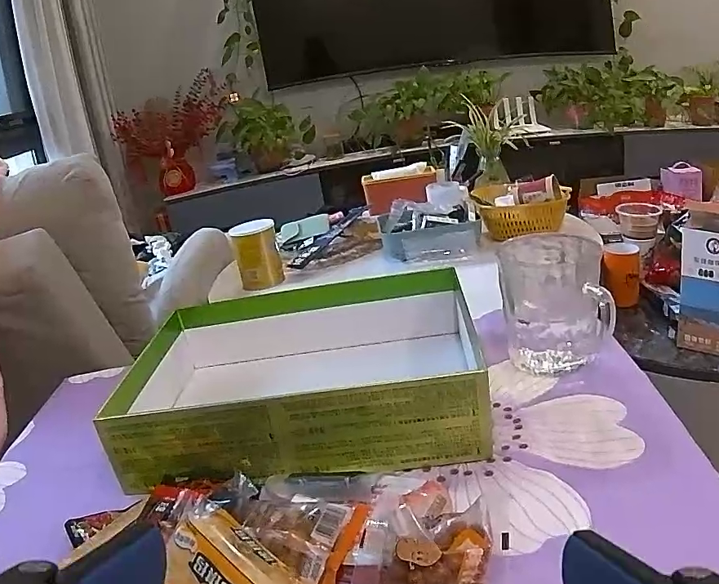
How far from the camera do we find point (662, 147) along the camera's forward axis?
8.293 ft

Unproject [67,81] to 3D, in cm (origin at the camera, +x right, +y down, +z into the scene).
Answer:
(-120.7, -92.3, 223.7)

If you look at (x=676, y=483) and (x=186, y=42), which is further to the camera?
(x=186, y=42)

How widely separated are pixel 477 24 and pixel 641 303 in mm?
1964

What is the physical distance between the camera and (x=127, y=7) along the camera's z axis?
2.476 m

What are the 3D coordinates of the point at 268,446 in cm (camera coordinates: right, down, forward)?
(-6.2, 10.4, 40.1)

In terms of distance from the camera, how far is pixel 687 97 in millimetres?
2483

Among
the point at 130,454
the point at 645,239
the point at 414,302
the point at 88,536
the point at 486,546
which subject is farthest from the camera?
the point at 645,239

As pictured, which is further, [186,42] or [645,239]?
[186,42]

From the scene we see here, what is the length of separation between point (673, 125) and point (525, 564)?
109.42 inches

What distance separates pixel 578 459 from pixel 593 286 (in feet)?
0.441

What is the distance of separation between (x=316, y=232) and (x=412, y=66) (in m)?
1.646

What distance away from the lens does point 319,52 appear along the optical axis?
8.458 feet

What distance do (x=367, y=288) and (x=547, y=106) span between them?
2388mm

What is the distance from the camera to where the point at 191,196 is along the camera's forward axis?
8.464ft

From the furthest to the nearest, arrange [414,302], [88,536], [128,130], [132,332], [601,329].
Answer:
[128,130] > [132,332] > [414,302] > [601,329] > [88,536]

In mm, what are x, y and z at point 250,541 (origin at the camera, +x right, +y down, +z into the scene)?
(-56, 125, 284)

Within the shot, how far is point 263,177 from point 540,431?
2290 mm

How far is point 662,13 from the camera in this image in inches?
98.53

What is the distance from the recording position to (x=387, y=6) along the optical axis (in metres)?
2.507

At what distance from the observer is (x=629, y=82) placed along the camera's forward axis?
249.7cm

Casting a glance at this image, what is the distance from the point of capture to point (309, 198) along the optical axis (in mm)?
2594

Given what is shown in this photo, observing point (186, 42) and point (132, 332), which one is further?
point (186, 42)
